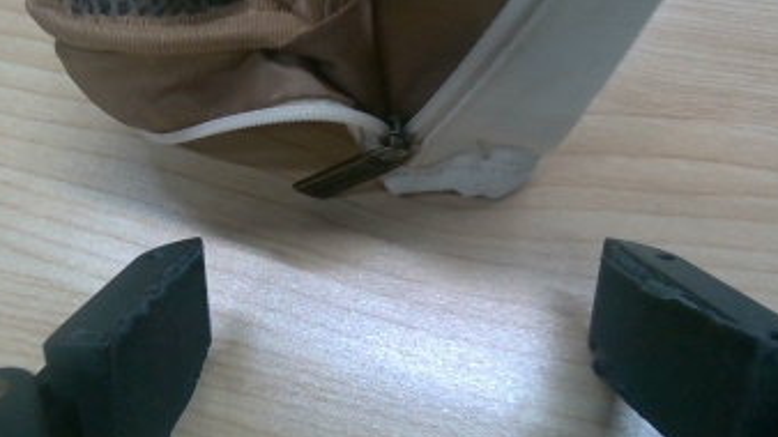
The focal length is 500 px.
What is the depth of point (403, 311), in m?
0.110
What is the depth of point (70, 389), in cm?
6.2
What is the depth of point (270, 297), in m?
0.113
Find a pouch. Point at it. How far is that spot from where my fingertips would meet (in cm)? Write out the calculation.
Where the fingertips would meet: pixel (395, 265), depth ≈ 11.2 cm
Pouch: pixel (452, 56), depth ≈ 8.5 cm
Ahead = object depth - fingertip depth = 8.5 - 11.2 = -2.7 cm
Right of the fingertips ≈ 0.7 cm
Down from the fingertips ≈ -3.7 cm
Straight-line distance = √(ahead² + right² + down²) = √((-2.7)² + 0.7² + (-3.7)²) = 4.6 cm
